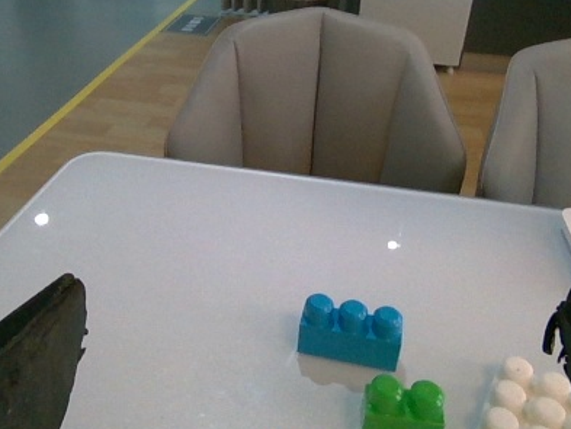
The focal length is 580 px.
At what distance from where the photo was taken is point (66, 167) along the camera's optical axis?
85.3 centimetres

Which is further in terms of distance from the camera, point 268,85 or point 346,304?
point 268,85

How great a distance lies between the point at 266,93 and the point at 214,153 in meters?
0.125

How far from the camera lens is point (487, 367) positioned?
56.7 centimetres

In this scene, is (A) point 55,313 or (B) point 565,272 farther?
(B) point 565,272

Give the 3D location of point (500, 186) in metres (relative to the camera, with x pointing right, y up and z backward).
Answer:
(0.318, 0.042, -0.868)

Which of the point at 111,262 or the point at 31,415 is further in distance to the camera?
the point at 111,262

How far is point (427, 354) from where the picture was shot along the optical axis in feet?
1.894

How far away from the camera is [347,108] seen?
899 millimetres

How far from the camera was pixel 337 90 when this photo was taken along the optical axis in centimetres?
89.5

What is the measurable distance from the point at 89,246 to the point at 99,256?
0.084 ft

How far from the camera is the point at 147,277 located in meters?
0.655

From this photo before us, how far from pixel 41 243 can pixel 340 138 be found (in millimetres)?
471

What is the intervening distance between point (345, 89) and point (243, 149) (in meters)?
0.190

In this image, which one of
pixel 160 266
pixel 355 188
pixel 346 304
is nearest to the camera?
pixel 346 304

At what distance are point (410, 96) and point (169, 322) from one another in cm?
49.7

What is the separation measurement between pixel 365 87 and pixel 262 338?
18.02 inches

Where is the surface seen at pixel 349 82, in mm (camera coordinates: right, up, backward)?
(98, 204, -886)

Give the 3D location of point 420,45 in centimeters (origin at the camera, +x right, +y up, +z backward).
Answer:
(20.2, 25.3, -86.2)

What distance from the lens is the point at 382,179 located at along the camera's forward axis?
937 millimetres

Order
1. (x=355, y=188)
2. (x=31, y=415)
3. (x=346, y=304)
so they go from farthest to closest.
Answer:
(x=355, y=188) → (x=346, y=304) → (x=31, y=415)

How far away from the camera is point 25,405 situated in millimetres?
80

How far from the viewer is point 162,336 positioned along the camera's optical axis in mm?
580
